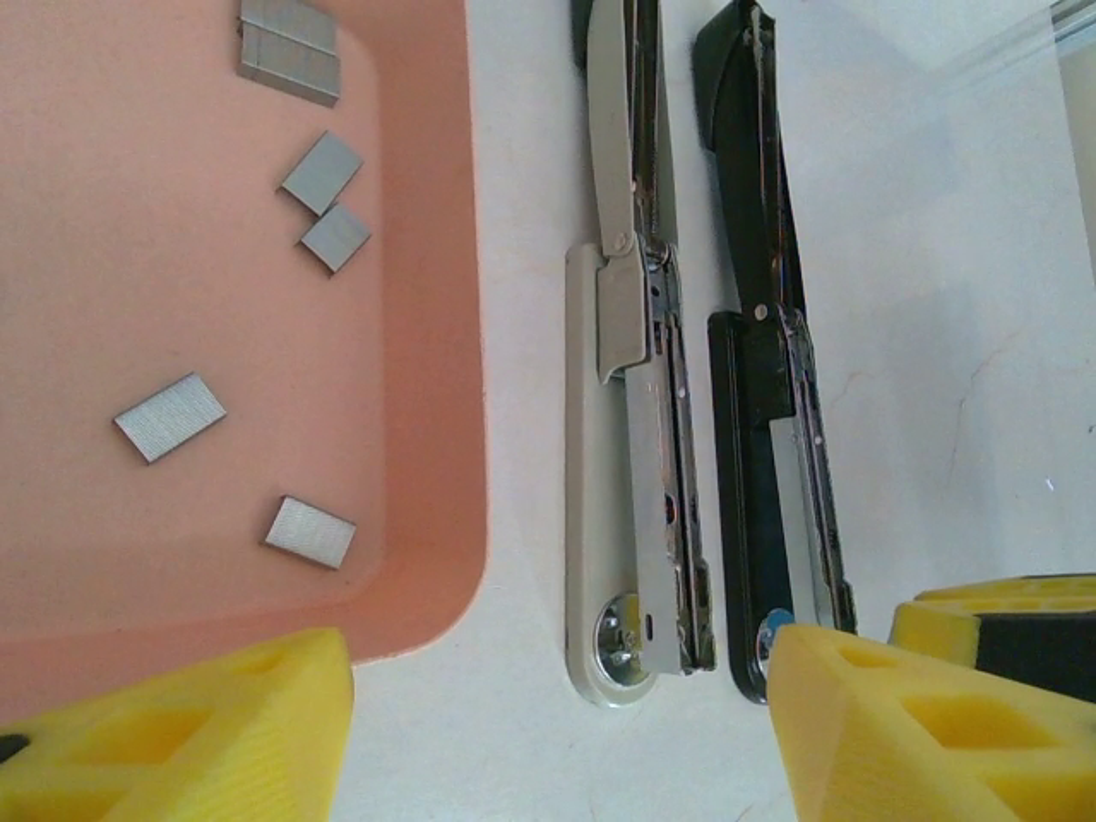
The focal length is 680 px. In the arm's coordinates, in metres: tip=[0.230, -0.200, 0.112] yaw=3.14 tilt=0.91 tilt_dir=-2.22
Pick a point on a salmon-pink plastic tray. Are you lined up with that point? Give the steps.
Salmon-pink plastic tray: at (444, 259)
Spot straight below the gripper: (394, 633)
Error right in the picture: about 0.013 m
Error up in the picture: about 0.088 m
Picture right, in the arm's axes = (cos(yaw), sin(yaw)) = (cos(3.14), sin(3.14)) = (-1.000, 0.002)
Picture up, in the arm's axes = (-sin(yaw), cos(yaw)) = (-0.002, -1.000)
Move = error right * picture right + error up * picture up = 0.013 * (-1.000, 0.002) + 0.088 * (-0.002, -1.000) = (-0.013, -0.088) m
Target = tip + move = (0.230, -0.200) + (-0.013, -0.088) = (0.217, -0.288) m
Distance to move = sqrt((-0.013)^2 + (-0.088)^2) = 0.089 m
Lined up (within 0.02 m)? 0.089 >= 0.02, so no
